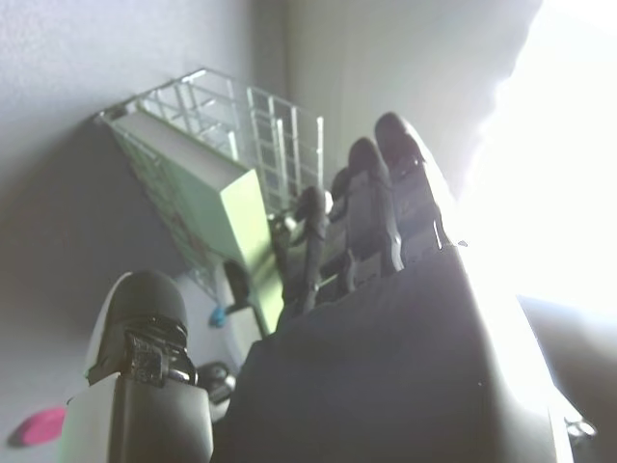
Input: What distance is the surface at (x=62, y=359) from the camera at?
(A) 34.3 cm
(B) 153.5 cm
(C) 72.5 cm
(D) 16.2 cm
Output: A
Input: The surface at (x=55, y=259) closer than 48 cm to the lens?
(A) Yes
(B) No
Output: A
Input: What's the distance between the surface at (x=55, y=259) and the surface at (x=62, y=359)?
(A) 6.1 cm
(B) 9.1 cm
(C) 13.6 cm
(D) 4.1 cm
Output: C
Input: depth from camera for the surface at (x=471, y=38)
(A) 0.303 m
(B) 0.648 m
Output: A
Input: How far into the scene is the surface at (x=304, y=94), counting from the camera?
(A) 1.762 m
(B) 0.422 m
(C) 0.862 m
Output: B
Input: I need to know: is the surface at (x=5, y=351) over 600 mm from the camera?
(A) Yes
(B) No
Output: B
